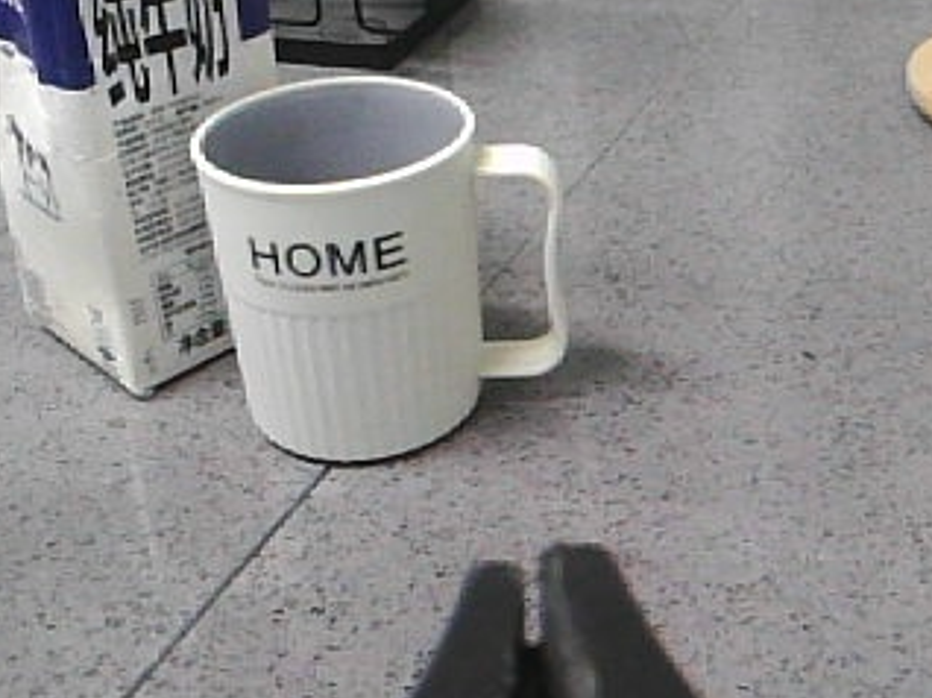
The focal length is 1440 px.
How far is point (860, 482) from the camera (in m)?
0.420
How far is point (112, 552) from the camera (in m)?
0.411
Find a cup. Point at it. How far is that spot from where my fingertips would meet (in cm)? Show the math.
Where the fingertips would meet: at (552, 664), depth ~ 11.7 cm
Cup: at (344, 186), depth ~ 39.1 cm
Forward = object depth - fingertip depth = 39.1 - 11.7 = 27.4 cm
Right of the fingertips ~ -4.9 cm
Down from the fingertips ~ -5.4 cm
Straight-line distance = sqrt(forward**2 + right**2 + down**2) = sqrt(27.4**2 + (-4.9)**2 + (-5.4)**2) = 28.4 cm
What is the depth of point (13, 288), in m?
0.548
